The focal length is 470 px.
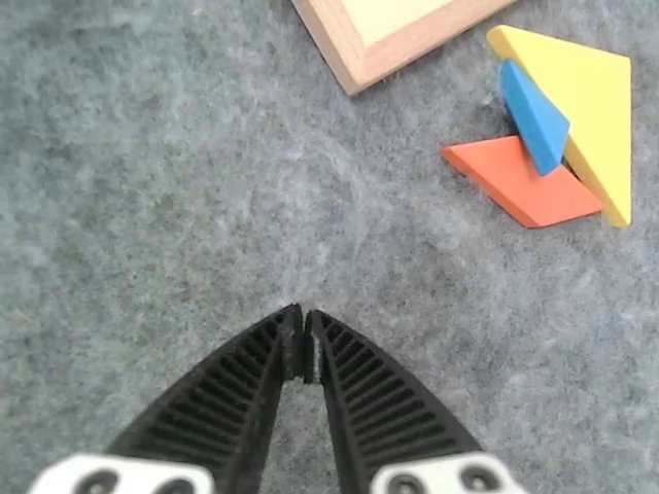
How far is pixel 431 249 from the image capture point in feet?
0.531

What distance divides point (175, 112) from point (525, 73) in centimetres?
12.4

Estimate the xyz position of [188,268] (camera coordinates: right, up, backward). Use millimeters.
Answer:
(-38, -7, -131)

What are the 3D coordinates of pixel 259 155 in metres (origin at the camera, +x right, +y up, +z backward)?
(-0.019, 0.026, -0.141)

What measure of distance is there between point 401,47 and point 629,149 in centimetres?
10.8

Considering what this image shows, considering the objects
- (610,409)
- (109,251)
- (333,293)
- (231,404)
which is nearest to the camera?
(231,404)

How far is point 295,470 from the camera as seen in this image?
0.140 meters

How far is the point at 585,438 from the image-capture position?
183 mm

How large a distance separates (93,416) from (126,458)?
0.170 feet

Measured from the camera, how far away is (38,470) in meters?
0.115

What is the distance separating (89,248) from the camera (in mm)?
122

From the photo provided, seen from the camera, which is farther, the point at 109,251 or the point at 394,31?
the point at 394,31

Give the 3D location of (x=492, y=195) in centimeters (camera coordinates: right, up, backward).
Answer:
(6.1, 1.7, -17.0)

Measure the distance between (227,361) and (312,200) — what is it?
0.196ft

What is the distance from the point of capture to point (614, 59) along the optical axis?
0.614ft

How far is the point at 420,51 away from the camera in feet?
0.503

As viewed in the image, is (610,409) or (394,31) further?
(610,409)

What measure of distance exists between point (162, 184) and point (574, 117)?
0.151 m

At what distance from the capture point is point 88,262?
0.122 meters

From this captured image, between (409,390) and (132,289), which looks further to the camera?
(132,289)

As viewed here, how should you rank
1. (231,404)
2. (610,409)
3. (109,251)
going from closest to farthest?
(231,404) → (109,251) → (610,409)

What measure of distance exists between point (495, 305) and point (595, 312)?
0.166 feet

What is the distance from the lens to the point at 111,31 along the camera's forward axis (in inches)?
4.99
